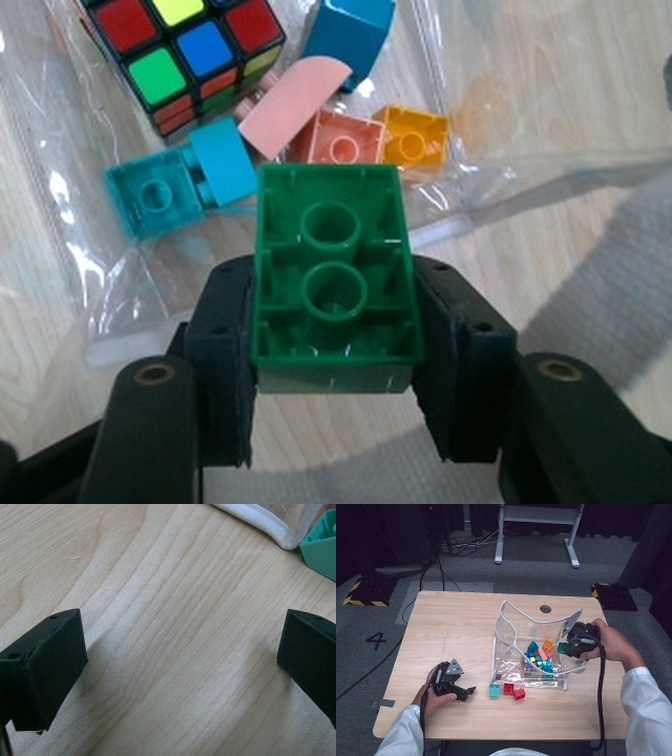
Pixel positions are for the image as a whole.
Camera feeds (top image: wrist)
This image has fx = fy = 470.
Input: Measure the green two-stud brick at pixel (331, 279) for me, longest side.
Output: 1.9 inches
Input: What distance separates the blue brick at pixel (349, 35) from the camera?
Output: 7.8 inches
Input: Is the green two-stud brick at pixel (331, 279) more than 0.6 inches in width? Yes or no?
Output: Yes
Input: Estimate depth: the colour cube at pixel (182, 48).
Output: 6.1 inches
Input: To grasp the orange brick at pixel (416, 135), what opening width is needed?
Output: 1.2 inches
